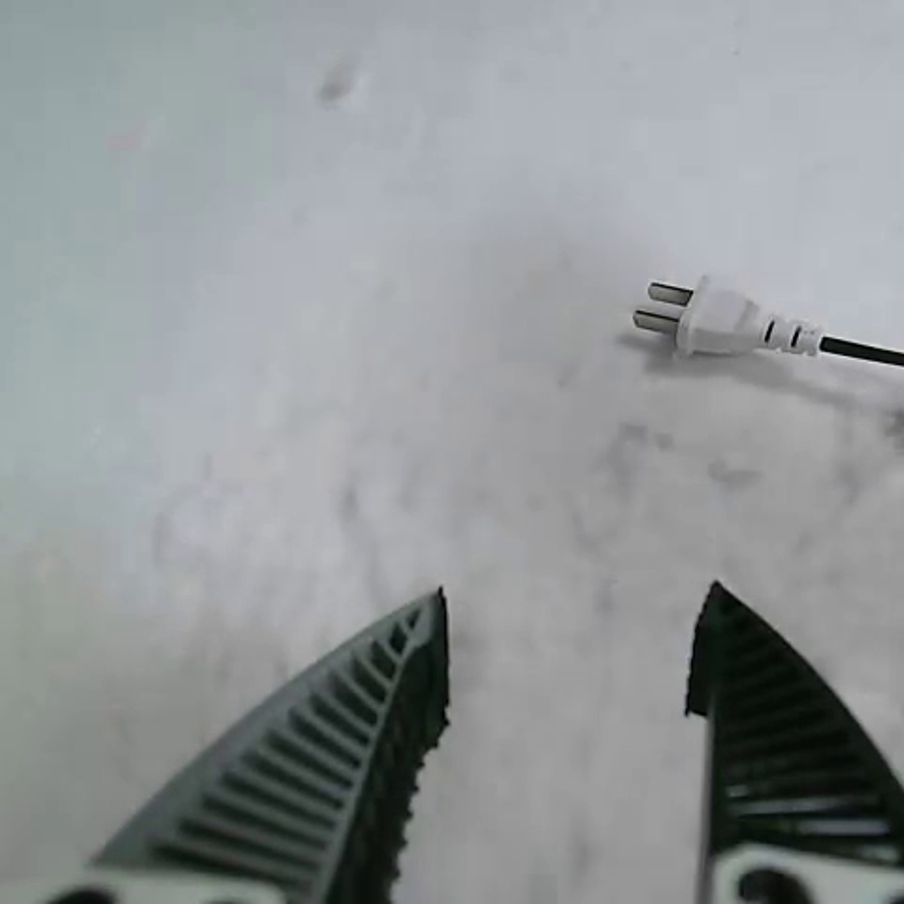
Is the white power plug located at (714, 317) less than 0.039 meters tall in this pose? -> yes
